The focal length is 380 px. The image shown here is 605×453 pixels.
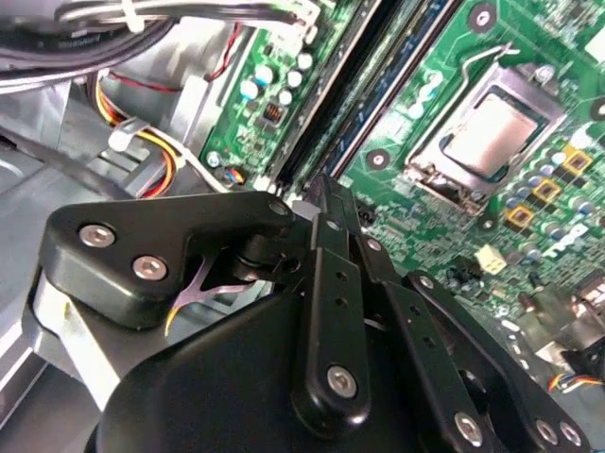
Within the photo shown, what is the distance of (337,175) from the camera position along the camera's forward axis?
0.197 metres

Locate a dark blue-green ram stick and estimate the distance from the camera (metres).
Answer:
[382, 84], 0.169 metres

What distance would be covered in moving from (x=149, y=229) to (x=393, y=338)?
6.2cm

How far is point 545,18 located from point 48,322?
204 millimetres

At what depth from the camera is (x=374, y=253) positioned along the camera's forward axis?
129 millimetres

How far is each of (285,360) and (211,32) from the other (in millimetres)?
164

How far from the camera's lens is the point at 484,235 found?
215 mm

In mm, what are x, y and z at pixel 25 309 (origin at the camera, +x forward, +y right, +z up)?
(82, -61, -19)

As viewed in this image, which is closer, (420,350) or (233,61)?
(420,350)

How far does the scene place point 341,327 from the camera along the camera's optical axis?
0.254 ft

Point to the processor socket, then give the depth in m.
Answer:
[486, 131], 0.177 m

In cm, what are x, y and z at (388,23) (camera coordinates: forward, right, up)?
(15.7, 3.7, 8.5)

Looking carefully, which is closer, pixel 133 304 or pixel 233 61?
pixel 133 304

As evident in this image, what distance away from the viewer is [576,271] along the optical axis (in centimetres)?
22.6

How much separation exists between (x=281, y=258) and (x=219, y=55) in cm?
12.0

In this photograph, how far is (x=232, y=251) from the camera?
112 mm

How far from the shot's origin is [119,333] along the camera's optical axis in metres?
0.071

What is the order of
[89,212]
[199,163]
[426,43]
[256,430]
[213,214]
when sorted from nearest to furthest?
[256,430]
[89,212]
[213,214]
[426,43]
[199,163]

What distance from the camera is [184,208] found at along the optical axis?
0.096m
